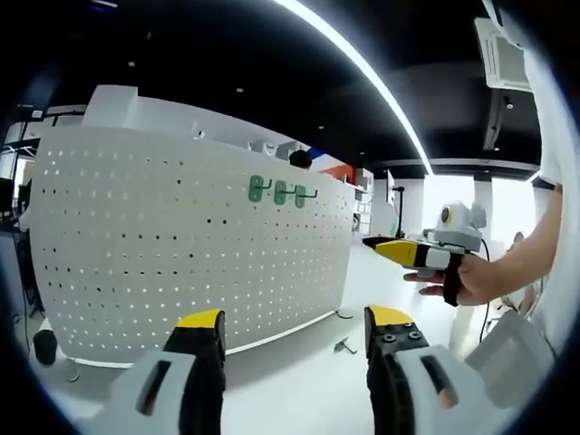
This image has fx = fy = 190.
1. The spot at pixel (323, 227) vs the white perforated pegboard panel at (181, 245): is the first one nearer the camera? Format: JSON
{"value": false}
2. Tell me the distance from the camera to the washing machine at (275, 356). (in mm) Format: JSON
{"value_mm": null}
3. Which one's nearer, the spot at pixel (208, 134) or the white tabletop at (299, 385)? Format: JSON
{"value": "white tabletop at (299, 385)"}
